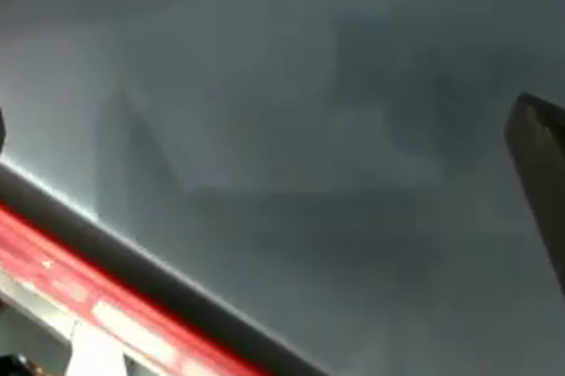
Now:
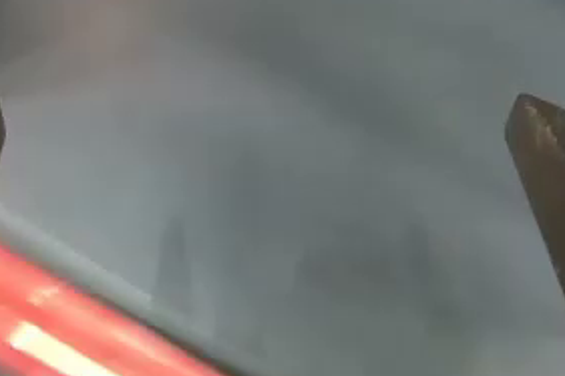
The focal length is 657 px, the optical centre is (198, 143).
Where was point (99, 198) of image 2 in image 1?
[225, 129]
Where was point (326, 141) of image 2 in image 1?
out of view
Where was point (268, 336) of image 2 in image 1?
out of view
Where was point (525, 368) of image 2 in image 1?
out of view
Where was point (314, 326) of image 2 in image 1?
out of view
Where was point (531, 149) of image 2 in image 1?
on the gripper
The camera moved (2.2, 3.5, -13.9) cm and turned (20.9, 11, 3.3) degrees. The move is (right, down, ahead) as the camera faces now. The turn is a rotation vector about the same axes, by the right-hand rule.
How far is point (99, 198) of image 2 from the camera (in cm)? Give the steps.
In image 1: (225, 129)
Lens distortion: small
Without the rotation = (225, 129) rotated by (-20.9, -11, -3.3) degrees = (101, 382)
Disparity in y = 382 - 198 = 184 px
Pixels from centre = 382 - 143 = 239 px
Depth = (focal length * move down - pixels from centre * move ahead) / disparity = (657 * 3.5 - 239 * (-13.9)) / 184 = (2299.5 - (-3322.1)) / 184 = 5621.6 / 184 = 30.6 cm
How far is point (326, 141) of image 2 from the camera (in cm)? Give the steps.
In image 1: out of view, so can't triangulate
Depth: about 33.7 cm
